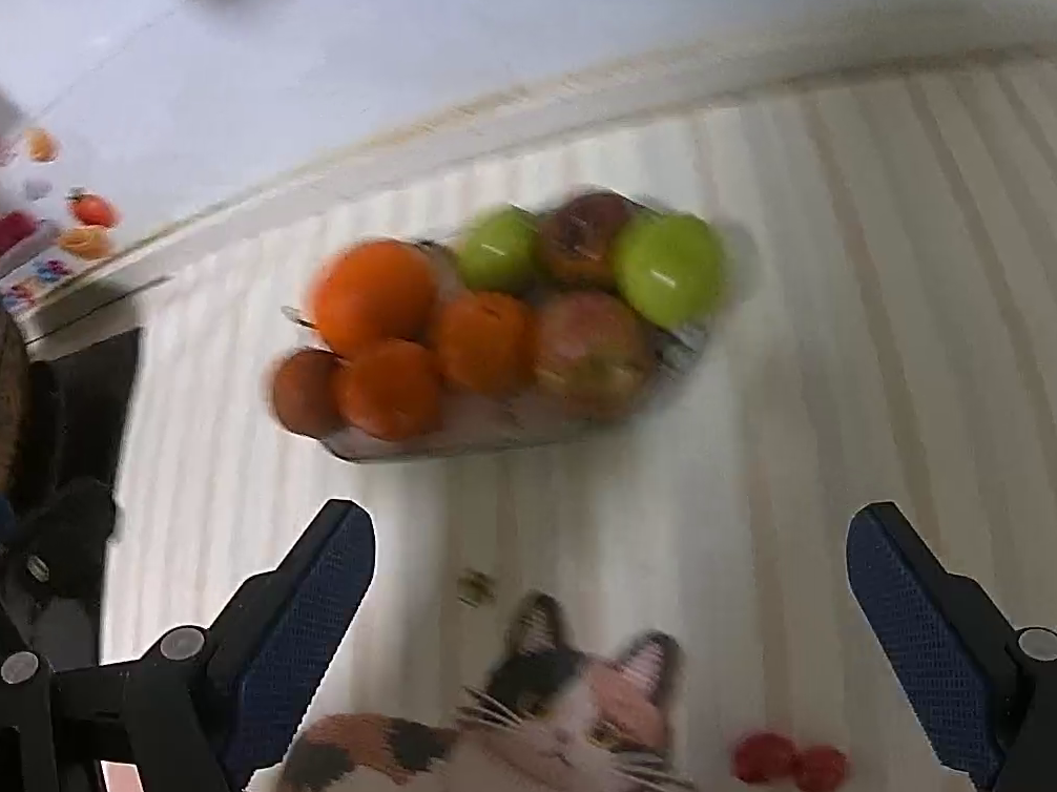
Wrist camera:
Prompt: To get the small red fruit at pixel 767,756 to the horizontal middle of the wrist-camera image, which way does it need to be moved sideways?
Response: Left

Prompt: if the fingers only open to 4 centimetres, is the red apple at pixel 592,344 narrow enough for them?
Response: No

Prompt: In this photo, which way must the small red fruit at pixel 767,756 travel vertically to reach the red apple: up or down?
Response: Up

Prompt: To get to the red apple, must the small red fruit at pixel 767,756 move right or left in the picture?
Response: Left

